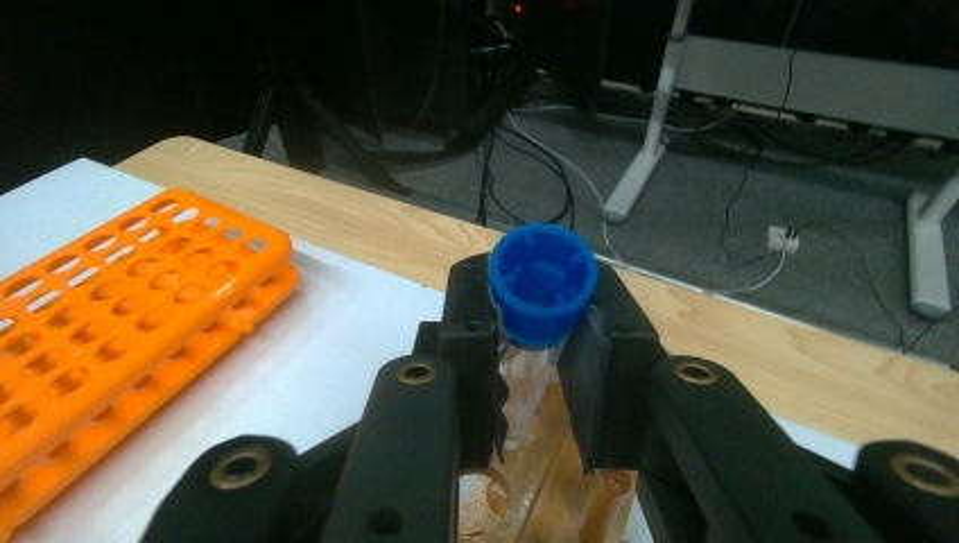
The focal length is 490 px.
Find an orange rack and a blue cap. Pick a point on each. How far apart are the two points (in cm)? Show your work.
Orange rack: at (125, 311), depth ≈ 27.1 cm
Blue cap: at (543, 272), depth ≈ 9.3 cm
Gap across the image ≈ 21.0 cm
Depth gap = 27.1 − 9.3 = 17.8 cm
Straight-line distance = √(gap across the image² + depth gap²) = √(21.0² + 17.8²) = 27.5 cm
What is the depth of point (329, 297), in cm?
33.6
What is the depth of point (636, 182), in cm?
148.4
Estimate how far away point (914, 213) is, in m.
1.35
